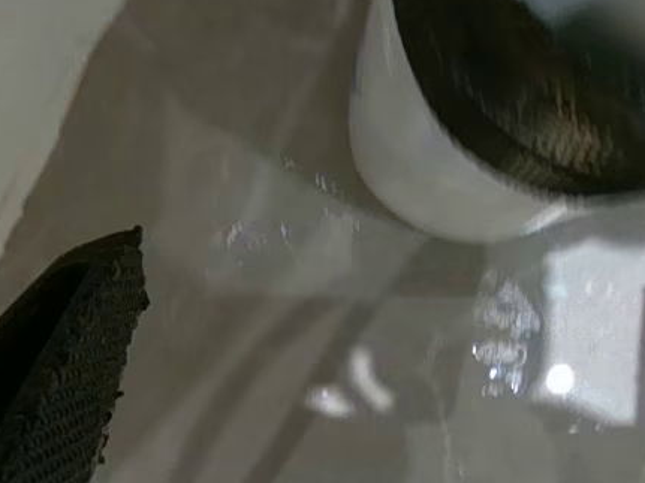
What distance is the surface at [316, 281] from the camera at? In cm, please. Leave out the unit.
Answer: 25
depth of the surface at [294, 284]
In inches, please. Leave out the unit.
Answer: 10
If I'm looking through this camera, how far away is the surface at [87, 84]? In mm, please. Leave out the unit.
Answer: 256
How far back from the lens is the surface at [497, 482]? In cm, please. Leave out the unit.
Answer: 25
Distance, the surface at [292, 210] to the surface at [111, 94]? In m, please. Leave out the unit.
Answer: 0.05
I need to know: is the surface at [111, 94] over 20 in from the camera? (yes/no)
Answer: no
